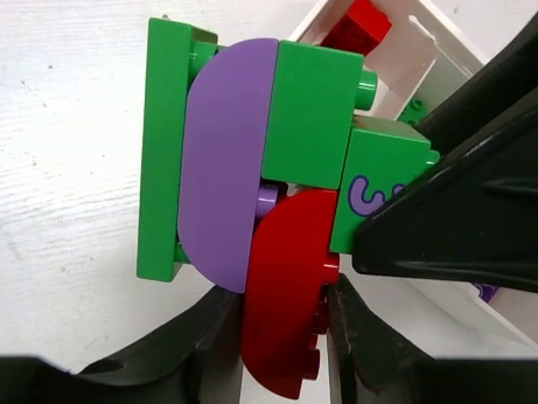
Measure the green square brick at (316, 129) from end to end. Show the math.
Actual size ≈ 3.2 cm
Edges: (308, 184), (330, 50)
Size in pixels = √((330 − 308)² + (184 − 50)²) = 136 px
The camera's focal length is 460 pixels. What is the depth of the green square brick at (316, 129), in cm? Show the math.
Depth = focal length × actual size ÷ size in pixels = 460 × 3.2 ÷ 136 = 10.8 cm
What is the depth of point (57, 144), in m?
0.310
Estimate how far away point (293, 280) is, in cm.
12.4
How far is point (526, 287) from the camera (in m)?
0.113
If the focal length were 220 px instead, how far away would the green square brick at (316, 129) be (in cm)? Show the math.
Depth = focal length × actual size ÷ size in pixels = 220 × 3.2 ÷ 136 = 5.2 cm
